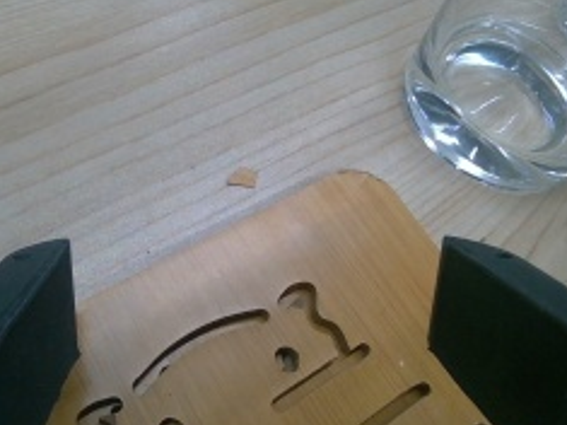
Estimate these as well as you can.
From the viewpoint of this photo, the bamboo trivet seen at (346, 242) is 14 cm away.
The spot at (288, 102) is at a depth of 17 cm.
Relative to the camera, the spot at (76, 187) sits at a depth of 13 cm.
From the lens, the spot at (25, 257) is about 8 cm away.
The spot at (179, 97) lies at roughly 16 cm from the camera.
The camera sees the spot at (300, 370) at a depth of 12 cm.
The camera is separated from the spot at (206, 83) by 16 cm.
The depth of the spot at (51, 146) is 14 cm.
